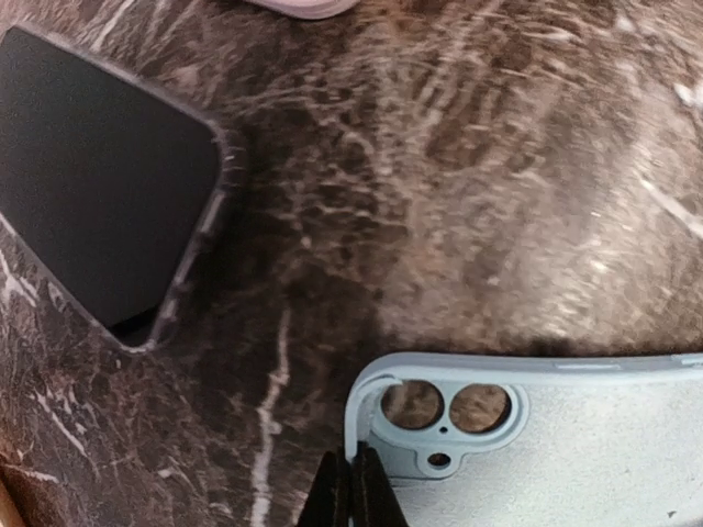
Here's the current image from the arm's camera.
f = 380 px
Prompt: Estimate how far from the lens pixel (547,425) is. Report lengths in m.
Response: 0.083 metres or so.

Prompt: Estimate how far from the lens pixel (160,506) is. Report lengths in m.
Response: 0.123 metres or so.

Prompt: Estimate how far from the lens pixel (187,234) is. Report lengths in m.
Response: 0.088 metres or so.

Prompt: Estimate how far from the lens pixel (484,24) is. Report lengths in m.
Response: 0.074 metres or so.

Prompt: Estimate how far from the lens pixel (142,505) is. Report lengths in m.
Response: 0.126 metres or so.

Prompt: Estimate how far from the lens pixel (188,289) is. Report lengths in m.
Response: 0.097 metres or so.

